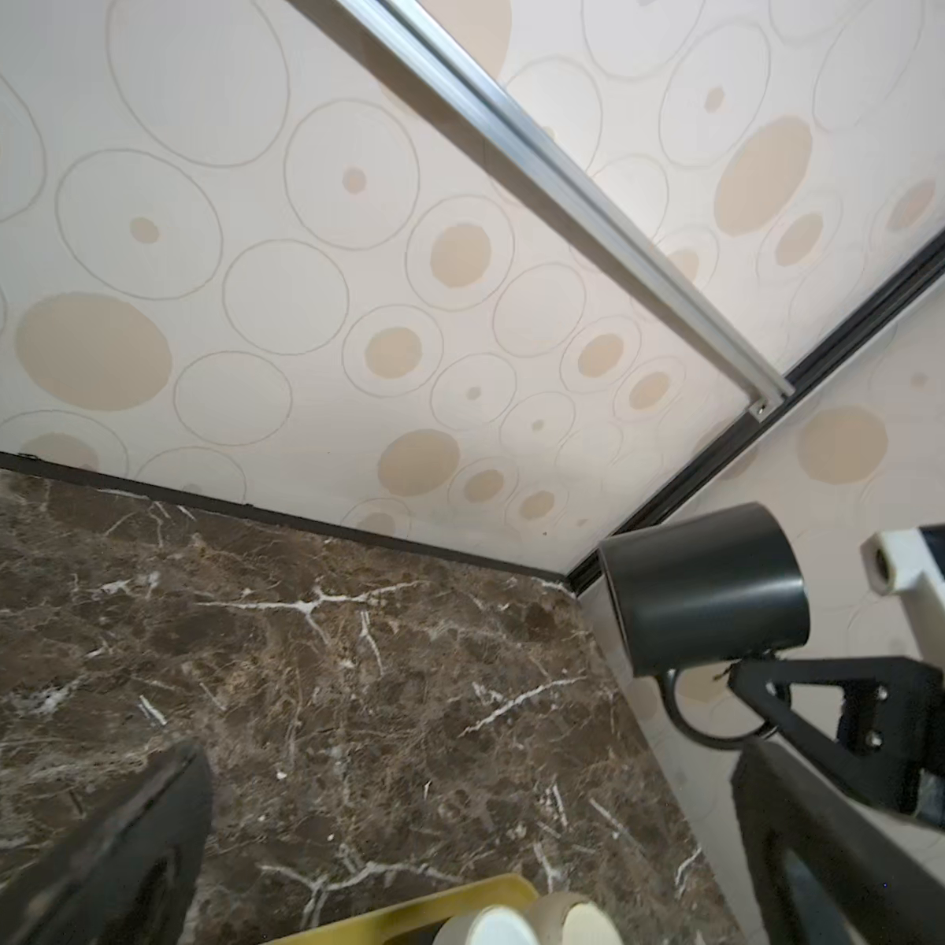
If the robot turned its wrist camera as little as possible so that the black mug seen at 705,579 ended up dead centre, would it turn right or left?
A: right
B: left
A
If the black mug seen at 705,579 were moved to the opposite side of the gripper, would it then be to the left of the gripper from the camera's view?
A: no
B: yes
B
